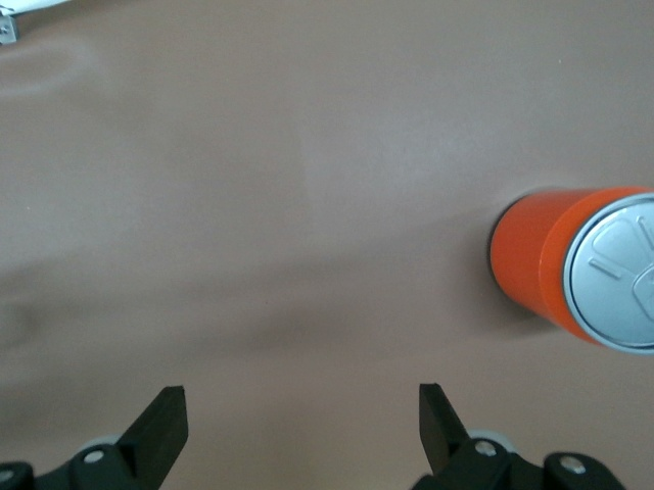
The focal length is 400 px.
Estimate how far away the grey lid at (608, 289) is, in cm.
41.1
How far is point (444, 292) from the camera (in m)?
0.611
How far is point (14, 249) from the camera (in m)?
0.645
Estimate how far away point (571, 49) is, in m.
0.555
